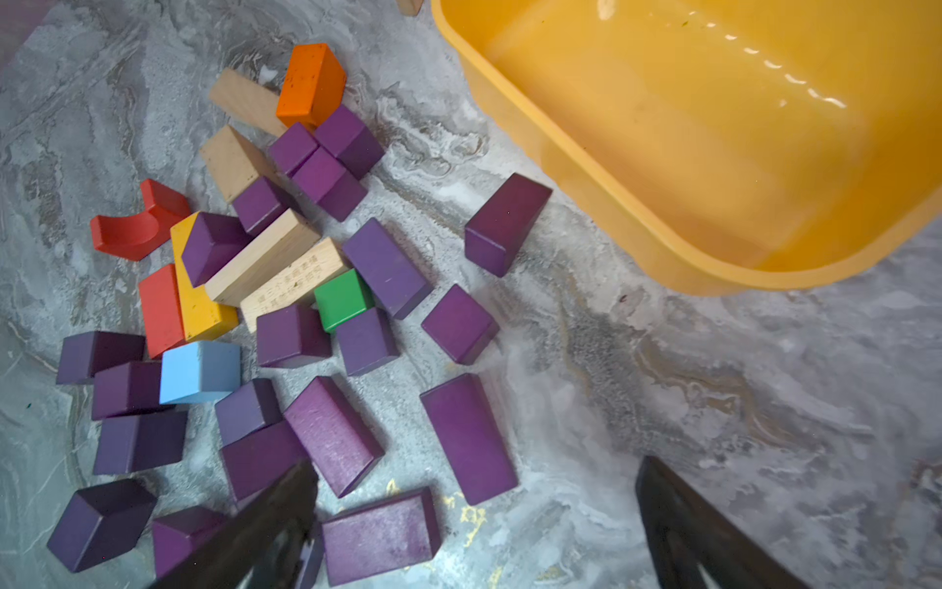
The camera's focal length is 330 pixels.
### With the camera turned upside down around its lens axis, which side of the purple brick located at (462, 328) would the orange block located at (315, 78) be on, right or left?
right

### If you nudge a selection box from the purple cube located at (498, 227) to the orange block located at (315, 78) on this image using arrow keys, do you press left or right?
left

